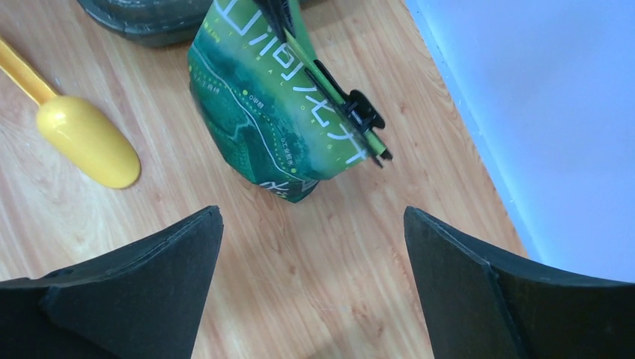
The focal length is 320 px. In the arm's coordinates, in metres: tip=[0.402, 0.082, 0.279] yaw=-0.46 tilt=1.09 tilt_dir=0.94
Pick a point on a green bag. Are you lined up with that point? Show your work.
Green bag: pixel (292, 136)
Going straight down, the gripper lands at: (249, 229)
Offset right in the picture ≈ 0.022 m
Offset up in the picture ≈ 0.079 m
Picture right, in the arm's axes = (cos(yaw), sin(yaw)) = (cos(-0.46), sin(-0.46)) = (0.896, -0.444)
Picture up, in the arm's axes = (-sin(yaw), cos(yaw)) = (0.444, 0.896)
Move = offset right * picture right + offset up * picture up = 0.022 * (0.896, -0.444) + 0.079 * (0.444, 0.896) = (0.055, 0.061) m
Goal = tip + move = (0.402, 0.082) + (0.055, 0.061) = (0.457, 0.143) m
Distance to move = sqrt(0.055^2 + 0.061^2) = 0.082 m
Lined up (within 0.02 m)? 0.082 >= 0.02, so no
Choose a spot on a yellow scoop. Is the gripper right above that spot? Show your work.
Yellow scoop: pixel (76, 127)
Going straight down, the gripper lands at: (249, 229)
Offset right in the picture ≈ -0.186 m
Offset up in the picture ≈ 0.105 m
Picture right, in the arm's axes = (cos(yaw), sin(yaw)) = (cos(-0.46), sin(-0.46)) = (0.896, -0.444)
Picture up, in the arm's axes = (-sin(yaw), cos(yaw)) = (0.444, 0.896)
Move = offset right * picture right + offset up * picture up = -0.186 * (0.896, -0.444) + 0.105 * (0.444, 0.896) = (-0.120, 0.177) m
Goal = tip + move = (0.402, 0.082) + (-0.120, 0.177) = (0.282, 0.259) m
Distance to move = sqrt((-0.120)^2 + 0.177^2) = 0.214 m
Lined up (within 0.02 m)? 0.214 >= 0.02, so no
